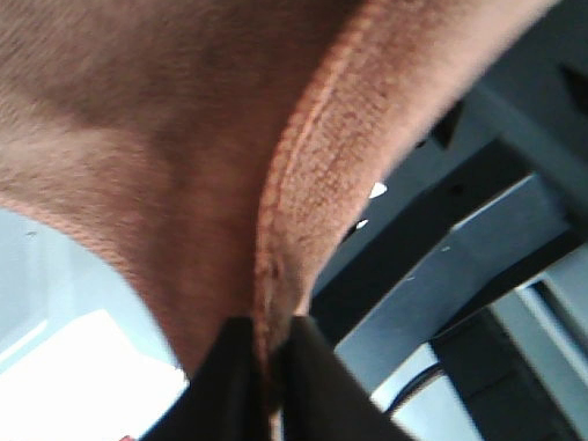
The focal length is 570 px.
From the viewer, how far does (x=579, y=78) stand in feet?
0.834

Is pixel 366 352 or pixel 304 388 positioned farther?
pixel 366 352

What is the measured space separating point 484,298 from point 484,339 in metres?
0.023

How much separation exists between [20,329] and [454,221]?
64.2 centimetres

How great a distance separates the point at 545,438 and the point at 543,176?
126 millimetres

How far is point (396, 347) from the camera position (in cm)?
29.9

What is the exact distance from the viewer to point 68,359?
696mm

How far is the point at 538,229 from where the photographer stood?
11.54 inches

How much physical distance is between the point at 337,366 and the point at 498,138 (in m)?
0.217

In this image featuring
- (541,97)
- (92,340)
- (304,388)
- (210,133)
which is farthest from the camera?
(92,340)

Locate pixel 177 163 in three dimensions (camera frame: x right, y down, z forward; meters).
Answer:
(-0.028, -0.014, 0.138)

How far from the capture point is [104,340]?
700 millimetres

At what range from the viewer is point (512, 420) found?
0.292 metres

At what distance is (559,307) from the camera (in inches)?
13.14

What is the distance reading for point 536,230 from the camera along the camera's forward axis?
293 mm

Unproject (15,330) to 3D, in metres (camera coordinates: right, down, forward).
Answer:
(-0.361, 0.143, 0.733)

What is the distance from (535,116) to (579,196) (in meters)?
0.047

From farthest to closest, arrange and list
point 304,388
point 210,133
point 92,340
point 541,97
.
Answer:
point 92,340
point 541,97
point 210,133
point 304,388

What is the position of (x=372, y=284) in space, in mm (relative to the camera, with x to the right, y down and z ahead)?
(37, 30, 276)

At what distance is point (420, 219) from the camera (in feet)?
0.913

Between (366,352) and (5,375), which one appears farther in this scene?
(5,375)

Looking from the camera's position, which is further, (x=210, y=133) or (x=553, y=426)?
(x=553, y=426)
